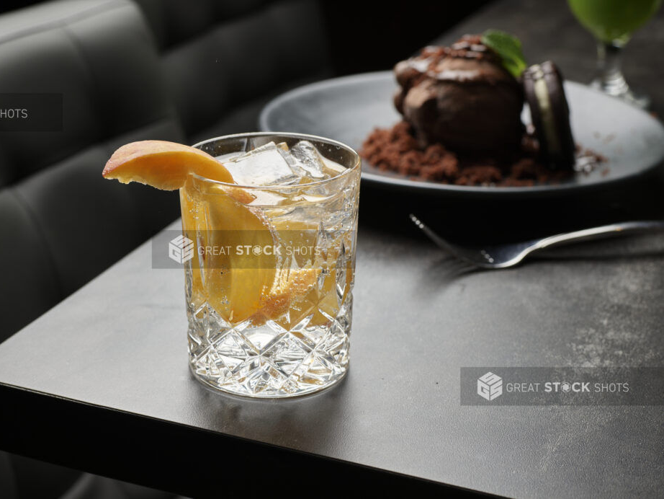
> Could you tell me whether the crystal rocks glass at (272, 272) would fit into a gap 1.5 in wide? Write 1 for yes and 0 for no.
0
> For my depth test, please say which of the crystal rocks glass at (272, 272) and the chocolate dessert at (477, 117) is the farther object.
the chocolate dessert
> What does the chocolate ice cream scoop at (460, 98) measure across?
around 2.4 in
